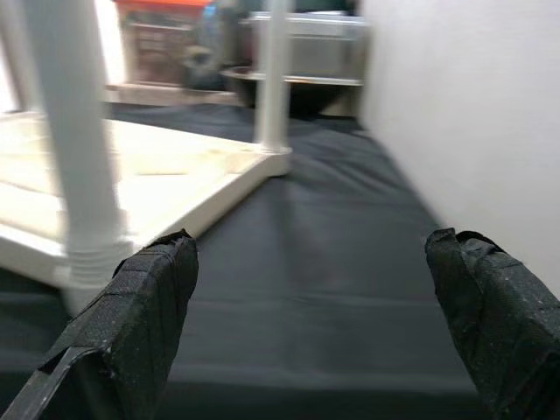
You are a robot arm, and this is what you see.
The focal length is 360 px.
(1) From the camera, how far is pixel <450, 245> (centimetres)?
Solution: 9.2 cm
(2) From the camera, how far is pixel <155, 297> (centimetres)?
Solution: 7.5 cm
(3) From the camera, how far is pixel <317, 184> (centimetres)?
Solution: 54.1 cm
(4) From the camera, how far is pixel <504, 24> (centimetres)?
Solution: 38.8 cm
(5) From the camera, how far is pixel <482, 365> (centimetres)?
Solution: 7.8 cm
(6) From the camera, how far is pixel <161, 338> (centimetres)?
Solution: 7.9 cm
